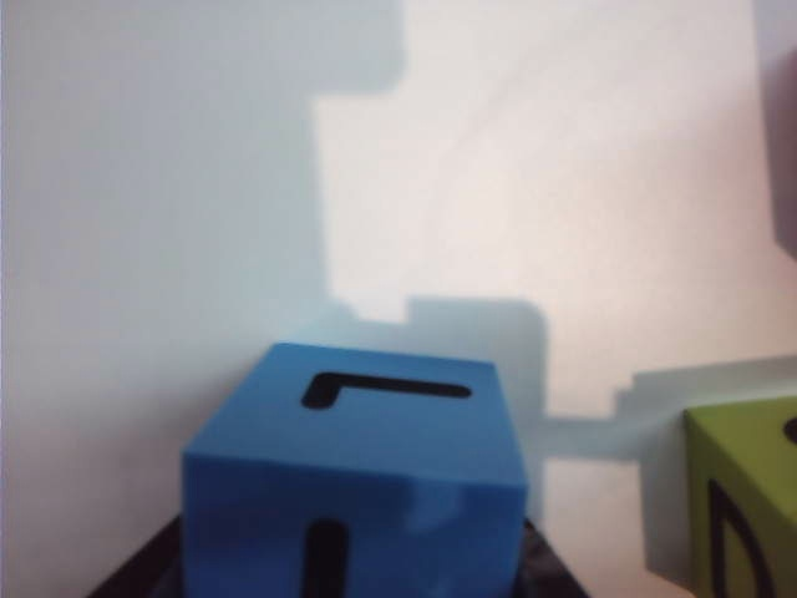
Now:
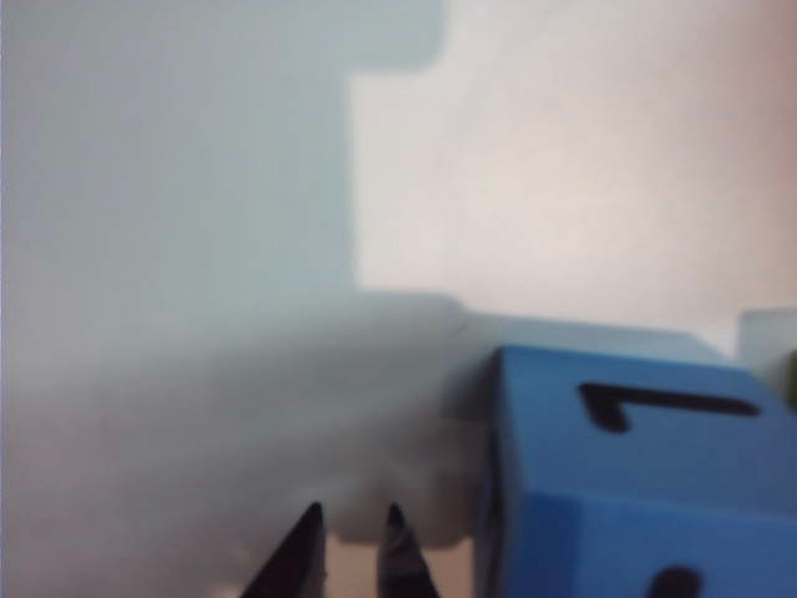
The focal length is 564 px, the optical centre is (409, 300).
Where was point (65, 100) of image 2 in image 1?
[103, 190]
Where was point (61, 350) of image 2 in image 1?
[80, 419]
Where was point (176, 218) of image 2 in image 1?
[202, 300]
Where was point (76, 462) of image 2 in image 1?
[85, 527]
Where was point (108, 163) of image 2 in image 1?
[141, 248]
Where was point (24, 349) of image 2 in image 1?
[42, 417]
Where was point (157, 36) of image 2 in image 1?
[196, 139]
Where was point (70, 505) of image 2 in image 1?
[76, 568]
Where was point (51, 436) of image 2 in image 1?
[62, 501]
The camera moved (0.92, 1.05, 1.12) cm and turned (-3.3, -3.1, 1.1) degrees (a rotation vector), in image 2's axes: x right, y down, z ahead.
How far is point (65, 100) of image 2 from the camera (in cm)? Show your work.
Same point in image 1: (103, 190)
Lens distortion: small
Without the rotation = (103, 190) rotated by (3.3, 3.1, -1.1) degrees = (136, 165)
Disparity in x = 136 − 65 = 71 px
Pixels from centre = 136 − 409 = -273 px
Depth = (focal length × move right − pixels from centre × move ahead) ÷ disparity = (564 × 0.92 − (-273) × 1.12) ÷ 71 = (518.88 − (-305.76)) ÷ 71 = 824.64 ÷ 71 = 11.6 cm
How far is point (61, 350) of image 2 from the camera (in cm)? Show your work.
Same point in image 1: (80, 419)
Lens distortion: small
Without the rotation = (80, 419) rotated by (3.3, 3.1, -1.1) degrees = (125, 388)
Disparity in x = 125 − 61 = 64 px
Pixels from centre = 125 − 409 = -284 px
Depth = (focal length × move right − pixels from centre × move ahead) ÷ disparity = (564 × 0.92 − (-284) × 1.12) ÷ 64 = (518.88 − (-318.08)) ÷ 64 = 836.96 ÷ 64 = 13.1 cm
